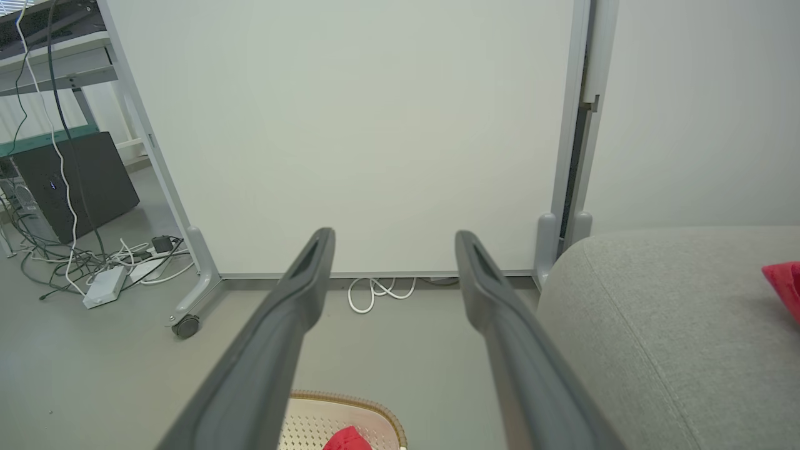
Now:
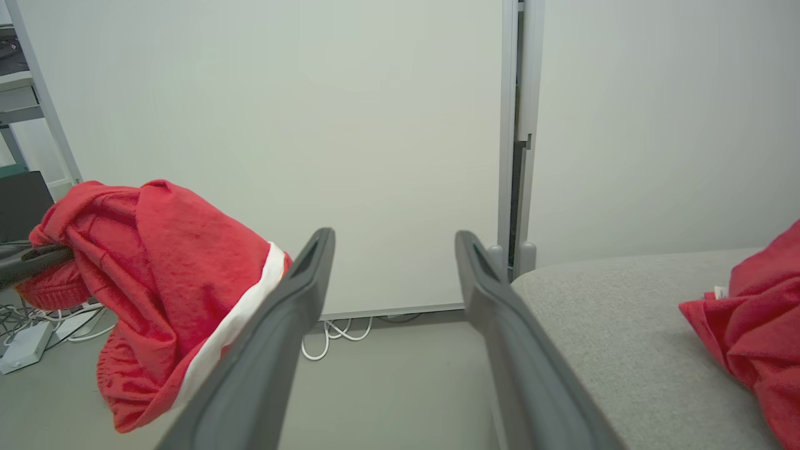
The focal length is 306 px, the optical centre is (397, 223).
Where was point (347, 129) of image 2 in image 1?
[404, 87]
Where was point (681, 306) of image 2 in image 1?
[765, 269]
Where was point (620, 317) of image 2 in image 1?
[692, 281]
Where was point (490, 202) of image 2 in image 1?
[547, 167]
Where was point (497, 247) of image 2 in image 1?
[550, 216]
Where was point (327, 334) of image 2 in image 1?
[373, 291]
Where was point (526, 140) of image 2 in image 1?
[593, 102]
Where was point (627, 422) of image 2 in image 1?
[697, 377]
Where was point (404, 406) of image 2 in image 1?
[446, 362]
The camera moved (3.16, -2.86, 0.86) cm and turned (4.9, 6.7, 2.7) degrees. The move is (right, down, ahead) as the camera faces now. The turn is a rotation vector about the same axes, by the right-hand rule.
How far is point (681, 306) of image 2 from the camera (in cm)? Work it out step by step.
Match in image 1: (765, 269)
Lens distortion: too large to triangulate
Depth by eye ≈ 26.6 cm
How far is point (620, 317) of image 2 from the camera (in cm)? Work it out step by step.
Match in image 1: (692, 281)
Lens distortion: too large to triangulate
Depth by eye ≈ 32.3 cm
